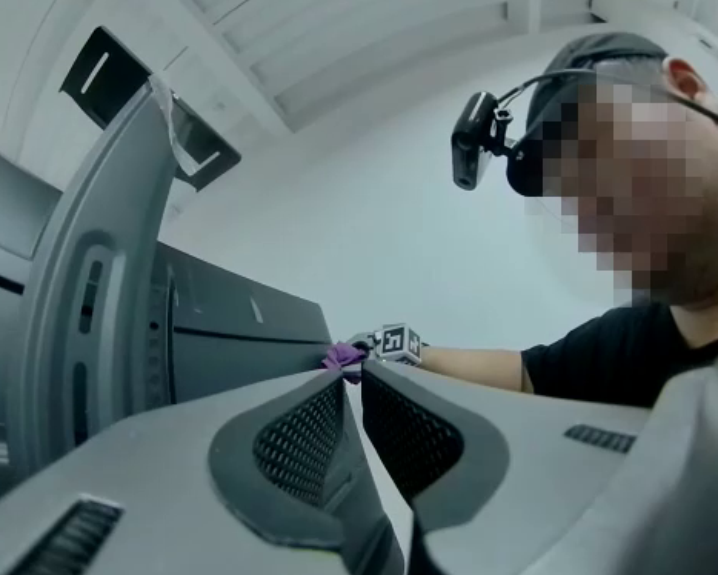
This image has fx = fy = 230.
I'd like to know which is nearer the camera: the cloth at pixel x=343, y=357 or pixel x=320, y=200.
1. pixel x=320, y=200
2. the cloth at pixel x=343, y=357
2
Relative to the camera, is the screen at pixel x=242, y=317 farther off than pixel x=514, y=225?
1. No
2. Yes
1
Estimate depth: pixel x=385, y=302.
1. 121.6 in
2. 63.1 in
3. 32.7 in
3
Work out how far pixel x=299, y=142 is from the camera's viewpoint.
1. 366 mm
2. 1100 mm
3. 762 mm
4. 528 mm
2
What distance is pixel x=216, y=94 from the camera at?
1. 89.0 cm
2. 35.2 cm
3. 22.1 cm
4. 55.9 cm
1
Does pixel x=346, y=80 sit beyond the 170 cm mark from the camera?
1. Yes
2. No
2
